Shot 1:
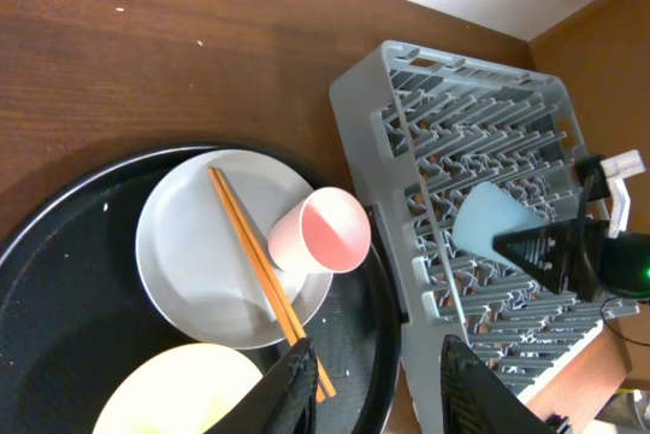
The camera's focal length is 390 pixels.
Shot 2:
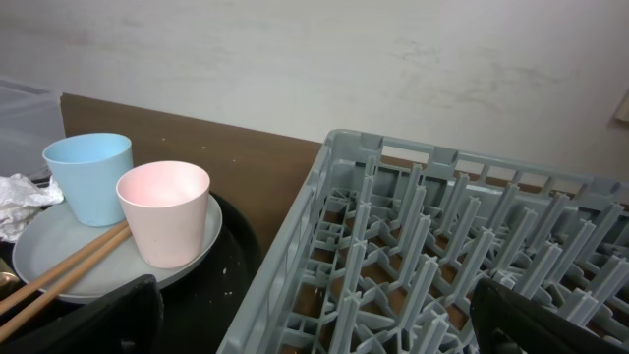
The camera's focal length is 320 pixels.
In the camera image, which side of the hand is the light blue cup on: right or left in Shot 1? right
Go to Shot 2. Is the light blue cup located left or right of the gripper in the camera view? left
